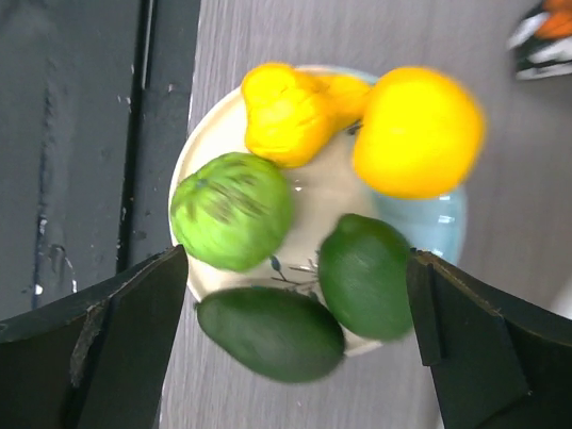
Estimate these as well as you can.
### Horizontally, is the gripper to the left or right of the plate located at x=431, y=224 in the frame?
left

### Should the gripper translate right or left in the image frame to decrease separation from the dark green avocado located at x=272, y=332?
left

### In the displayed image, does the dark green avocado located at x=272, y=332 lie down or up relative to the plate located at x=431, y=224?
down

